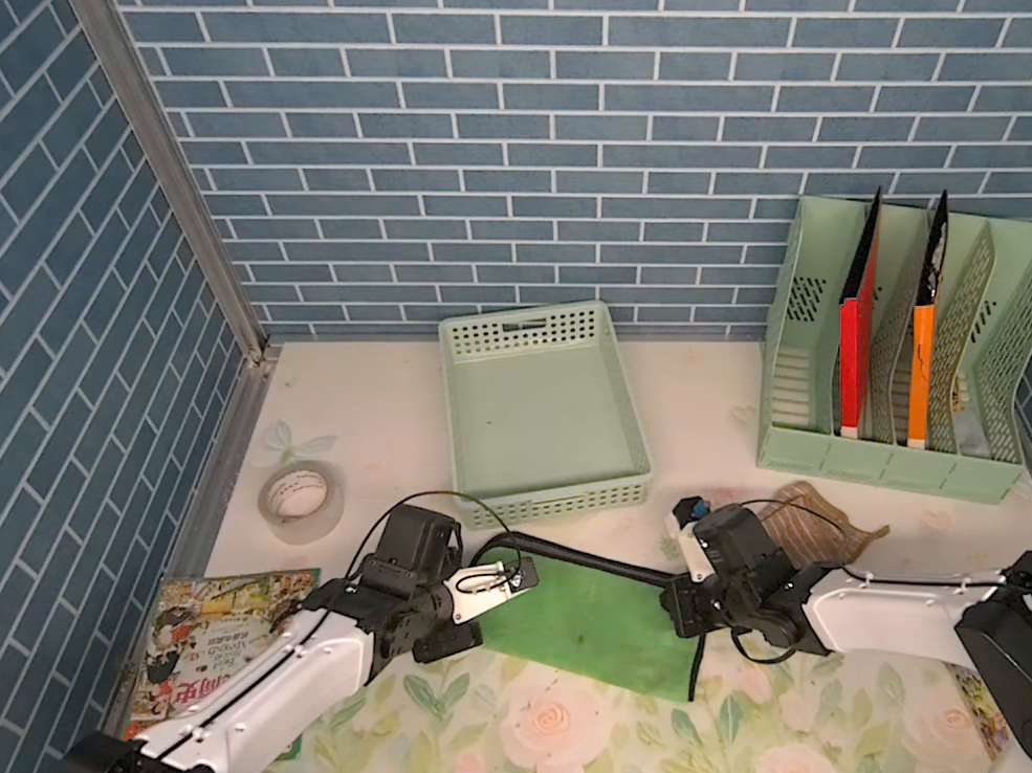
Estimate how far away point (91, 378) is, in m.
0.860
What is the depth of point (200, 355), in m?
1.115
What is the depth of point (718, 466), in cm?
108.7
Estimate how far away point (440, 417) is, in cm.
113.9
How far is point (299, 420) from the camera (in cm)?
114.1
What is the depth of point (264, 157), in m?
1.021
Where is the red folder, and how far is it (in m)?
(854, 317), 0.880 m
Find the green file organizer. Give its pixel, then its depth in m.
(915, 333), 0.864 m
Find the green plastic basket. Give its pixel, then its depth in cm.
(542, 423), 112.7 cm
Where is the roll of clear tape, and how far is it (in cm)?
(303, 503), 103.0 cm
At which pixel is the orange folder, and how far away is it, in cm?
(926, 308), 84.9 cm
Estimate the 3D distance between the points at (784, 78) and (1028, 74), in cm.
29.9
